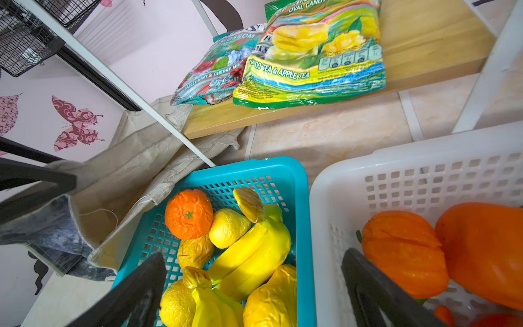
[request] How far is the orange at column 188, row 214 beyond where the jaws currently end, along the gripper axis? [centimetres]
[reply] 12.7 centimetres or so.
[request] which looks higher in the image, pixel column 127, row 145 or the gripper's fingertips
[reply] In the image, pixel column 127, row 145 appears higher than the gripper's fingertips.
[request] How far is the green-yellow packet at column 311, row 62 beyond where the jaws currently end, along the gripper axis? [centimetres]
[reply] 10.7 centimetres or so.
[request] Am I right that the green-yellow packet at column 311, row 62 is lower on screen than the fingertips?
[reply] No.
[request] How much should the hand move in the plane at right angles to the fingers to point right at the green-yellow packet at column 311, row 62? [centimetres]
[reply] It needs 5.0 centimetres to the right and 8.4 centimetres up.
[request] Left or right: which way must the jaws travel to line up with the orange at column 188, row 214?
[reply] The answer is left.
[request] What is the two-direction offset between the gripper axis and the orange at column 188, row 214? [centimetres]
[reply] In the gripper's own frame, pointing the fingers straight at the orange at column 188, row 214 calls for a shift of 8.5 centimetres to the left and 9.0 centimetres down.
